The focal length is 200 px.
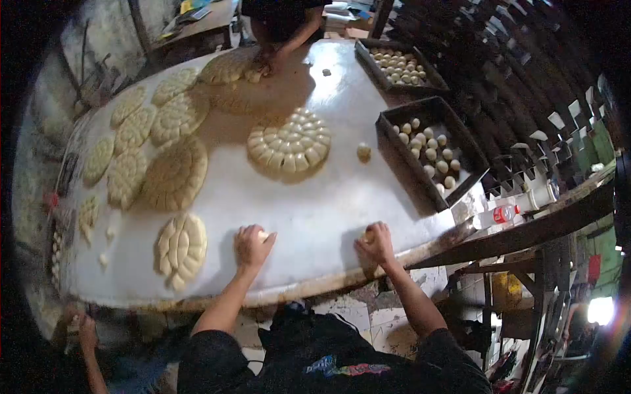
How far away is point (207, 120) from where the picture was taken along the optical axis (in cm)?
60.0

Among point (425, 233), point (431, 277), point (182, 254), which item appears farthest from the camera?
point (431, 277)

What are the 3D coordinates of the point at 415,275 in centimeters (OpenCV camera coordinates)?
(77.3, 60.4, 144.9)

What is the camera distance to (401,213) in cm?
60.5

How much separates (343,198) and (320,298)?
3.316 ft

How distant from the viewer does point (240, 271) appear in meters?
0.441

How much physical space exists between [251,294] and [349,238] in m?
0.313

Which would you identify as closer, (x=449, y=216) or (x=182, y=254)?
(x=182, y=254)

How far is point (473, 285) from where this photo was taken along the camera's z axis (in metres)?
1.409

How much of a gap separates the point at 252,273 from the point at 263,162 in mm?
319

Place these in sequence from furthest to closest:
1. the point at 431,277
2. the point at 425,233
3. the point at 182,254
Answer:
the point at 431,277 > the point at 425,233 > the point at 182,254

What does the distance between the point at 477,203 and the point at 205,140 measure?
1085 millimetres

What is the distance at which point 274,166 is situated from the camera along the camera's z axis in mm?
573

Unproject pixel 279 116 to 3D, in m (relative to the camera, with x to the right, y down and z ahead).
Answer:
(-0.140, -0.288, 0.631)

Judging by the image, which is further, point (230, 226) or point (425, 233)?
point (425, 233)

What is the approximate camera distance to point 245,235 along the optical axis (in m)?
0.485

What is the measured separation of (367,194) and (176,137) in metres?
0.688

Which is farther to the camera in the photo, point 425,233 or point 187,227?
point 425,233

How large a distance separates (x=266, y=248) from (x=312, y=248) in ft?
0.404

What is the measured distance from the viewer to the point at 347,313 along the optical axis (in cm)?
127.3

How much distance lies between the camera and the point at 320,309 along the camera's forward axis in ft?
4.151

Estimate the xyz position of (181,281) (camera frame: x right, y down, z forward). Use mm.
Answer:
(-383, 220, 424)

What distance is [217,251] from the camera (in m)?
0.498
